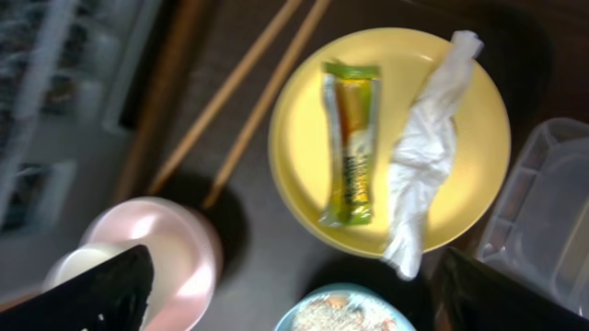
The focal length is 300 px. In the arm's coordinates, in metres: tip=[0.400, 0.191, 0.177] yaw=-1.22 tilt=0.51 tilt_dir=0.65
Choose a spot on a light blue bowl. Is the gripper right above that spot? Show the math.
Light blue bowl: at (340, 288)
Spot straight below the gripper: (323, 215)
Offset right in the picture ≈ 0.015 m
Offset up in the picture ≈ -0.062 m
Picture right, in the arm's axes = (cos(yaw), sin(yaw)) = (cos(-1.22), sin(-1.22)) = (0.344, -0.939)
Picture up, in the arm's axes = (-sin(yaw), cos(yaw)) = (0.939, 0.344)
Move = offset right × picture right + offset up × picture up = 0.015 × (0.344, -0.939) + (-0.062) × (0.939, 0.344) = (-0.053, -0.035) m
Target = tip + move = (0.400, 0.191) + (-0.053, -0.035) = (0.347, 0.156) m
Distance to move = √((-0.053)² + (-0.035)²) = 0.064 m
Lined up (within 0.02 m)? 0.064 ≥ 0.02, so no
